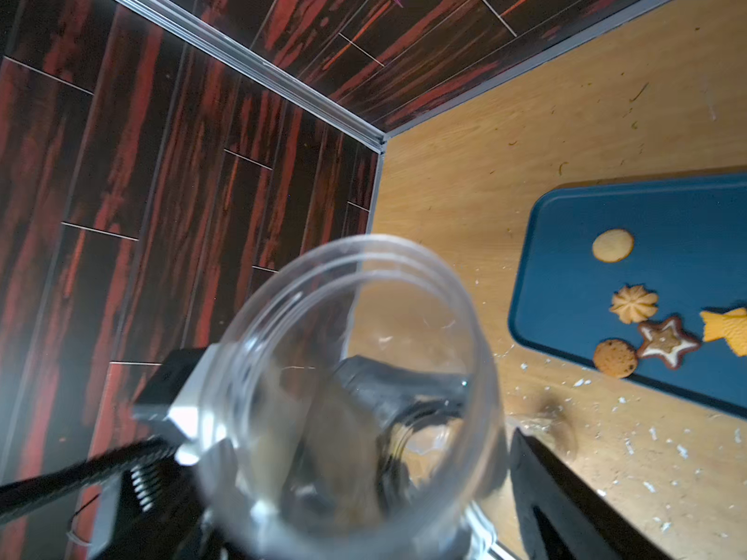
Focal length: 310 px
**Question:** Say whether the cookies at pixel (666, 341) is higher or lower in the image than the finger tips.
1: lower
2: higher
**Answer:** 2

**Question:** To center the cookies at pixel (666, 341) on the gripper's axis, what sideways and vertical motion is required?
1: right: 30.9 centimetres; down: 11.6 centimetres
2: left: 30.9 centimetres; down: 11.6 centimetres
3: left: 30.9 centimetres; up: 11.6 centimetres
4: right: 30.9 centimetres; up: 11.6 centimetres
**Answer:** 1

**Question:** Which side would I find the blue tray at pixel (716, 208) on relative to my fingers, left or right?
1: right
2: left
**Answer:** 1

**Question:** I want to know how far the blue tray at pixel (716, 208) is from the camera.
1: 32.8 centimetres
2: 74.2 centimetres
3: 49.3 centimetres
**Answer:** 1

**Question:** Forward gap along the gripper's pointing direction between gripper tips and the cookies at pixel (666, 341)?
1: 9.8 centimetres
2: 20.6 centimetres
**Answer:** 2

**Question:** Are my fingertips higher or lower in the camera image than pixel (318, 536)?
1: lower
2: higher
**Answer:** 2

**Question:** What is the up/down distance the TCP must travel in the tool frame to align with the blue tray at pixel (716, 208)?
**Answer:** Up: 0.2 centimetres

